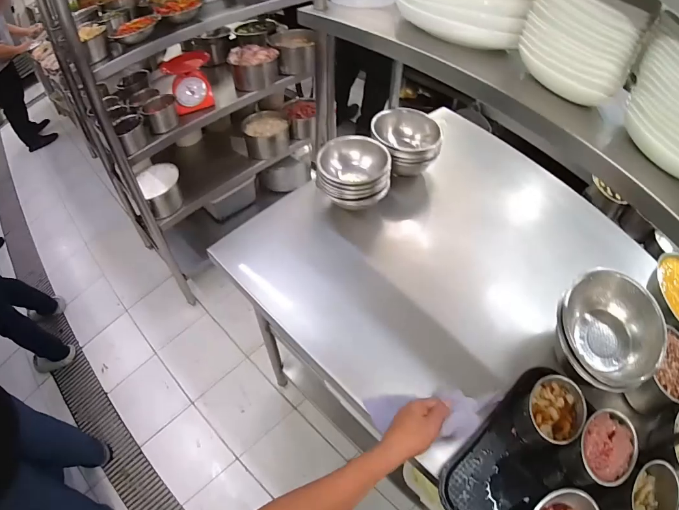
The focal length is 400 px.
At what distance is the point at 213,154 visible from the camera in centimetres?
164.4

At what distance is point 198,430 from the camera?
4.694 ft

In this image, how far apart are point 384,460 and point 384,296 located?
43.4 centimetres

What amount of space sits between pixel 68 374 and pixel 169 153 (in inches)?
45.43

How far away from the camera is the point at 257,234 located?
3.094 feet

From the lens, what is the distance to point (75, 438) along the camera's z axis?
3.701 ft

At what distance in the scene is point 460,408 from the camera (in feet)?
1.865

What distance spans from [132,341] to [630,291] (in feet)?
6.084

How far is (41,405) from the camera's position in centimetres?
137.0

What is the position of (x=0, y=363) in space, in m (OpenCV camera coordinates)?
(-1.774, 0.473, 1.475)

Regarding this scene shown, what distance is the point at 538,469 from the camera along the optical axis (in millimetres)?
668

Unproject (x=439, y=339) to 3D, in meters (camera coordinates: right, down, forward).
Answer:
(0.210, 0.173, 0.806)

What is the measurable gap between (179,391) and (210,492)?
437mm

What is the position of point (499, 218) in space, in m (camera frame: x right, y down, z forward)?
(0.441, -0.111, 1.054)

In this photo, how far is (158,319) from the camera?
168.8 cm

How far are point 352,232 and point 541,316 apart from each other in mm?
525

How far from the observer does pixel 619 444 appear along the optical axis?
0.519 m
